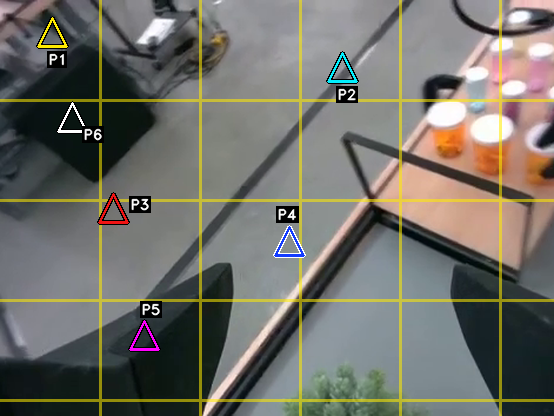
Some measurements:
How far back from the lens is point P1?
~2.53 m
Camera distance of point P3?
~2.31 m
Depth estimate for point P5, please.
~0.07 m
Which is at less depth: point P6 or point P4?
point P4
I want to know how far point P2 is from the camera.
~2.20 m
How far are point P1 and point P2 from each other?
~1.85 m
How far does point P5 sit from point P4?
~1.60 m
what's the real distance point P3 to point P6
~0.57 m
